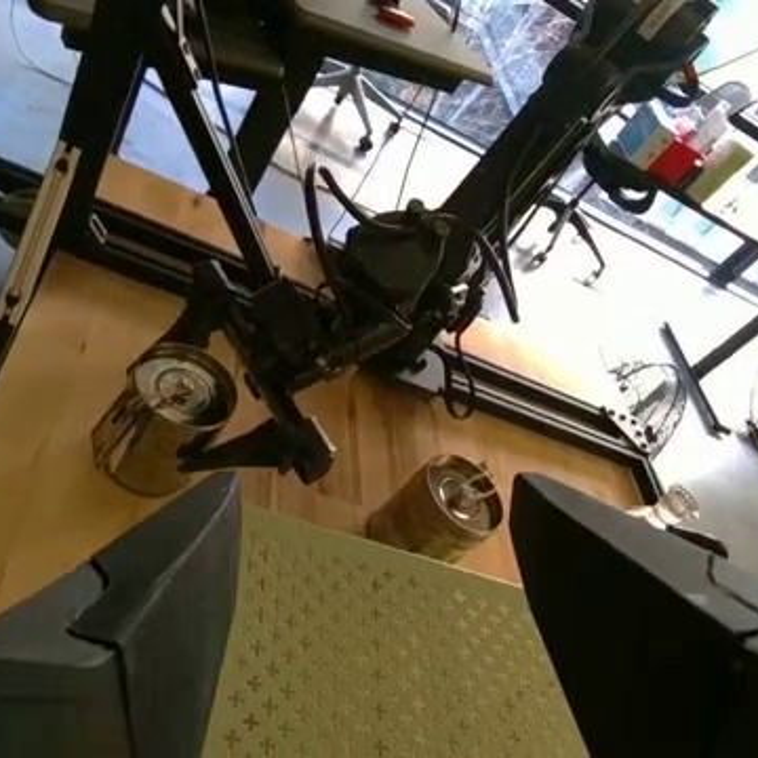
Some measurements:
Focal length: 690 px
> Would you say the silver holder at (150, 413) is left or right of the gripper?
The silver holder at (150, 413)? left.
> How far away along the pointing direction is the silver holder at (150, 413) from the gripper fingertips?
Still 318 mm.
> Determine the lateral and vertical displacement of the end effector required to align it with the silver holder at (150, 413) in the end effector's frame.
The sideways and vertical offset from the gripper's axis to the silver holder at (150, 413) is 127 mm to the left and 125 mm down.
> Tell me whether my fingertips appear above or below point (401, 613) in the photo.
In the photo, the fingertips are above point (401, 613).
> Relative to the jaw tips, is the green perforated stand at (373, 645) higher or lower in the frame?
In the frame, the green perforated stand at (373, 645) appears lower than the jaw tips.
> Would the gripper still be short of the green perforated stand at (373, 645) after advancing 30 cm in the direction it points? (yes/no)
No.
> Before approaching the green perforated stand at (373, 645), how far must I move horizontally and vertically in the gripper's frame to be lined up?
It's 14 mm to the right and 194 mm down in the gripper's frame.
